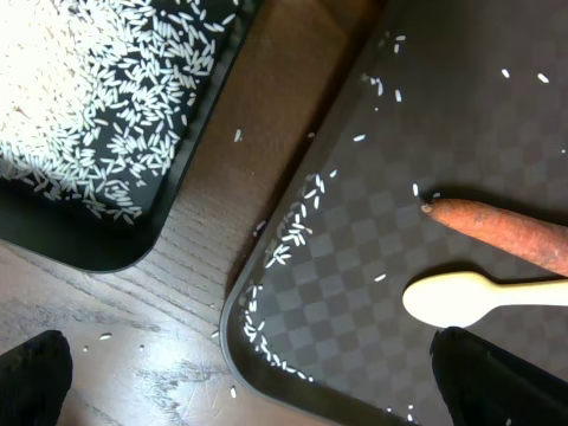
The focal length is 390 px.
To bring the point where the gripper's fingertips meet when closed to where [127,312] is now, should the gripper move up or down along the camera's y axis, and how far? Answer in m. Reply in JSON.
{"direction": "down", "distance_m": 0.020}

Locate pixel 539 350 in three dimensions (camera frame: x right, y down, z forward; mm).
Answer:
(156, 85, 248)

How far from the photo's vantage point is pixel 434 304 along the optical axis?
0.746 ft

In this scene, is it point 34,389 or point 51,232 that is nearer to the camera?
point 34,389

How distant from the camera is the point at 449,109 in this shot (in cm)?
20.3

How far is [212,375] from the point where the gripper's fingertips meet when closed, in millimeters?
140

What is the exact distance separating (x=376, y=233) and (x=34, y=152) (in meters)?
0.176

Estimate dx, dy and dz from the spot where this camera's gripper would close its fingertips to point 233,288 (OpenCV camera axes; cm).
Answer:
(-1.7, 0.6, 10.8)

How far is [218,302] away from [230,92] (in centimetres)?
11.0

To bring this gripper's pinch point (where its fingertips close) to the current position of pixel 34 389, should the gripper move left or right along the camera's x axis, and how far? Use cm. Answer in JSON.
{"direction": "left", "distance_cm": 4.5}

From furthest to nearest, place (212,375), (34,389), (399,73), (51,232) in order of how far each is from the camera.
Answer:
(212,375)
(399,73)
(51,232)
(34,389)

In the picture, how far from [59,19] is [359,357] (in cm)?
23.2

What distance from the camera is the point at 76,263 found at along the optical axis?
0.168 meters

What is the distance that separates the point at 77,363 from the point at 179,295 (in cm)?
6.9

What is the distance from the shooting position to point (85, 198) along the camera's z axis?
0.591 ft

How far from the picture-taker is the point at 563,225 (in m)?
0.231

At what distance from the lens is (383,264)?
216 mm

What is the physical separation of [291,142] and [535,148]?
5.22 inches

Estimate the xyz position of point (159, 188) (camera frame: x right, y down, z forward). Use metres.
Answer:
(-0.062, -0.012, 0.187)

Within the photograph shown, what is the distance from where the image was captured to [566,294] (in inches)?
9.41

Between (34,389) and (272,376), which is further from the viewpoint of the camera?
(272,376)

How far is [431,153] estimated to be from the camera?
0.207 meters

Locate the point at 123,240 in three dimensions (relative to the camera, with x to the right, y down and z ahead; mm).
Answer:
(-81, 14, 187)

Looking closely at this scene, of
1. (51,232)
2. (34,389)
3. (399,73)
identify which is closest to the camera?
(34,389)

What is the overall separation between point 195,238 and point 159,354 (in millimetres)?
71

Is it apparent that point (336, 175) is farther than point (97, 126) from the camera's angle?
Yes

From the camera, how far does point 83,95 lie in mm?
170
